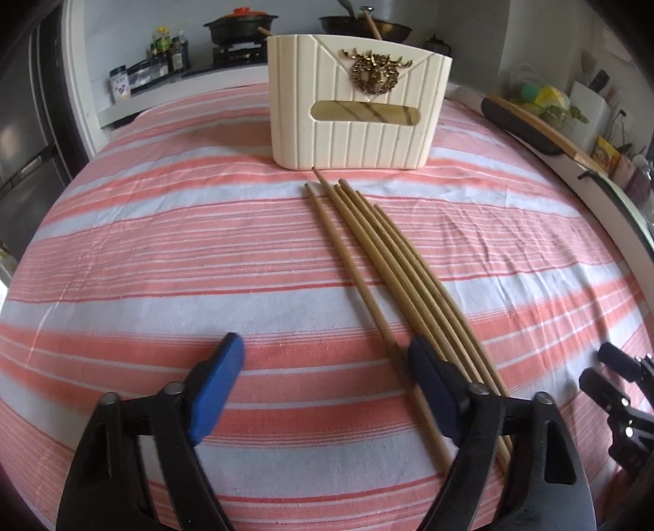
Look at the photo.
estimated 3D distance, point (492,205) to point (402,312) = 171 mm
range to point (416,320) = 126 mm
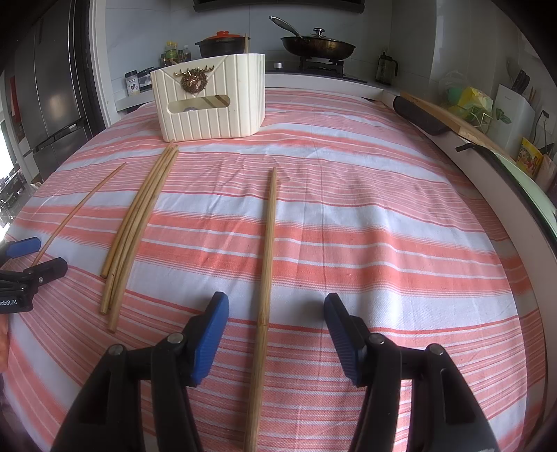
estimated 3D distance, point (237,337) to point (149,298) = 66 mm
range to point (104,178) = 227 mm
